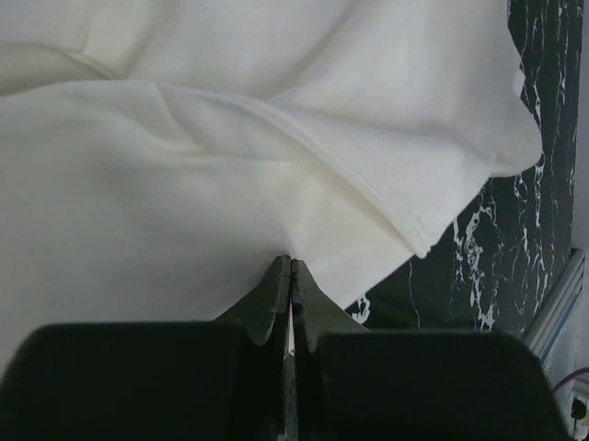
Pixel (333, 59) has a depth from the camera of 13.7 centimetres.
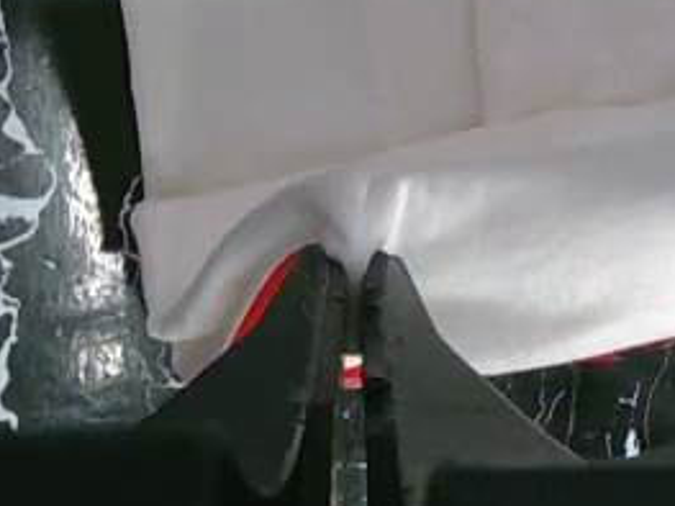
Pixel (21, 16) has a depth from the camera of 25.8 centimetres.
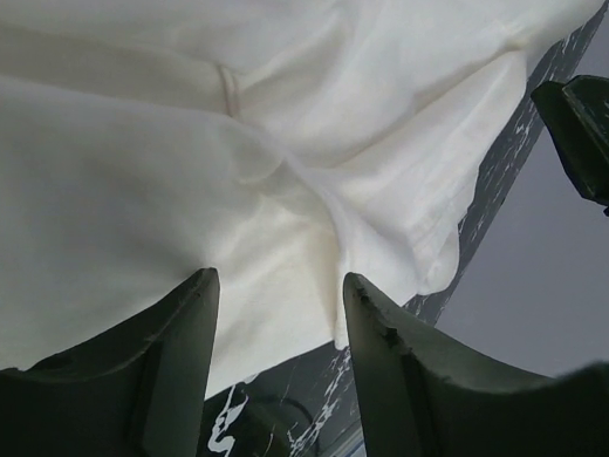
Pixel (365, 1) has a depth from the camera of 13.8 centimetres.
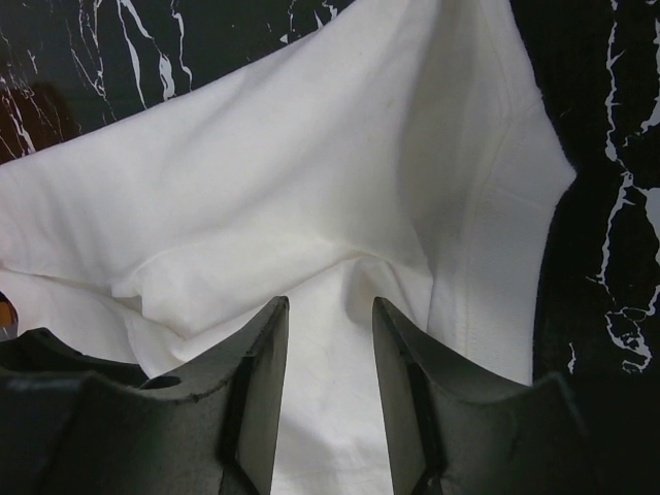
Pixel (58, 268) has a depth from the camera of 38.4 centimetres.
